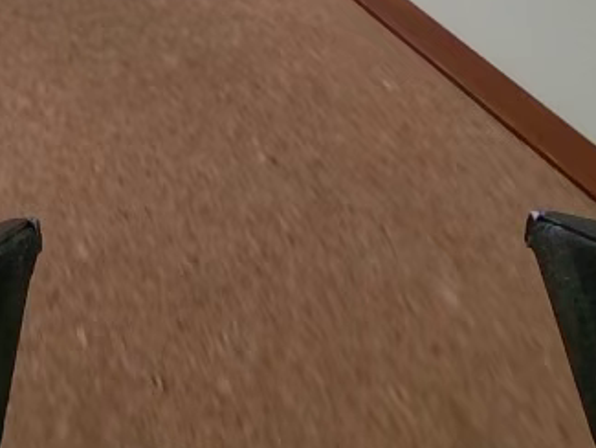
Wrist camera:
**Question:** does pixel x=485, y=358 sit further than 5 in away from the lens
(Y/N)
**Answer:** Y

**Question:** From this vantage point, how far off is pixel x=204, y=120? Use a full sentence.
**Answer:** The image puts pixel x=204, y=120 at a depth of 8.8 in.

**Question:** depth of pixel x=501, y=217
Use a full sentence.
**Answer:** From the look of it, pixel x=501, y=217 is 8.5 in from the camera.

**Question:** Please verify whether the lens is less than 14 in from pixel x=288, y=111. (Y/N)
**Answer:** Y

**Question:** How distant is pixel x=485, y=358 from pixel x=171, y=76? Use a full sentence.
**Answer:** The distance from pixel x=171, y=76 to pixel x=485, y=358 is 5.2 in.

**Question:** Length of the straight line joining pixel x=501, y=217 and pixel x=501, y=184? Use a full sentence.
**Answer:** Measured in 3D, the distance from pixel x=501, y=217 to pixel x=501, y=184 is 0.5 in.

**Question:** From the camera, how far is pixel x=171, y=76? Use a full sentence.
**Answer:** Looking through the camera, pixel x=171, y=76 is about 9.3 in away.

